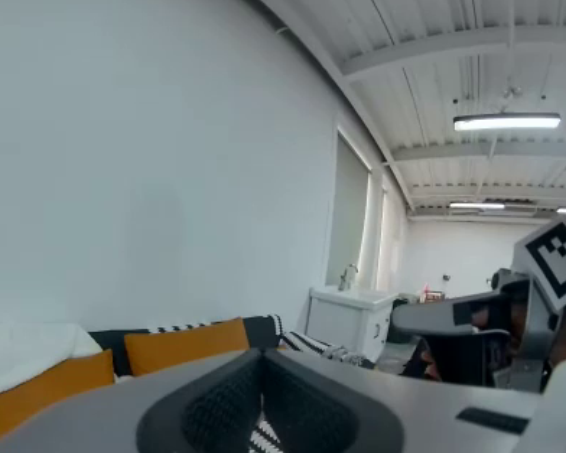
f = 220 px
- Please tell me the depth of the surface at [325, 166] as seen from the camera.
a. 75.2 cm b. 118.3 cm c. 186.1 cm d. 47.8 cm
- c. 186.1 cm
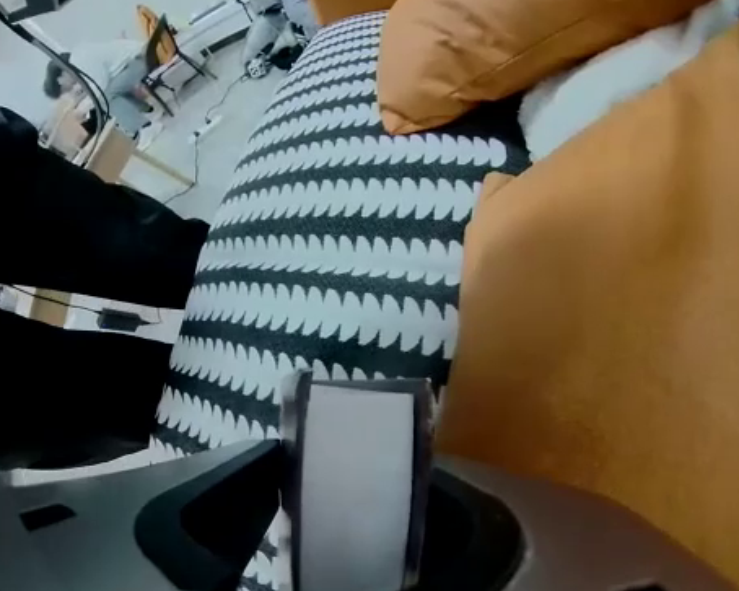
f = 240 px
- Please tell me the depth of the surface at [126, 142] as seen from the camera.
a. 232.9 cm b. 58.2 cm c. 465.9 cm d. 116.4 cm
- b. 58.2 cm
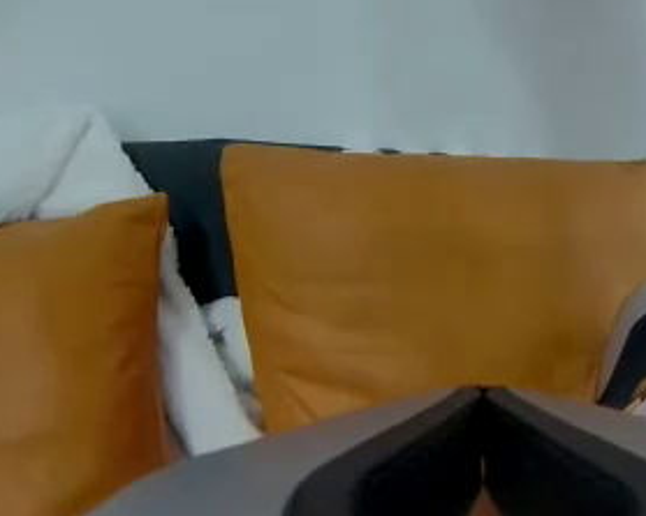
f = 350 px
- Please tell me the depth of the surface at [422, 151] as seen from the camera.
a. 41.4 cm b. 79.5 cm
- a. 41.4 cm
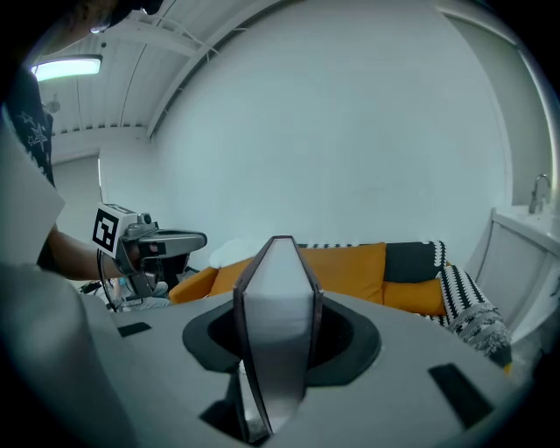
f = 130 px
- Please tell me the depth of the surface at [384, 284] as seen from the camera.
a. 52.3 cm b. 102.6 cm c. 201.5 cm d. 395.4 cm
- a. 52.3 cm
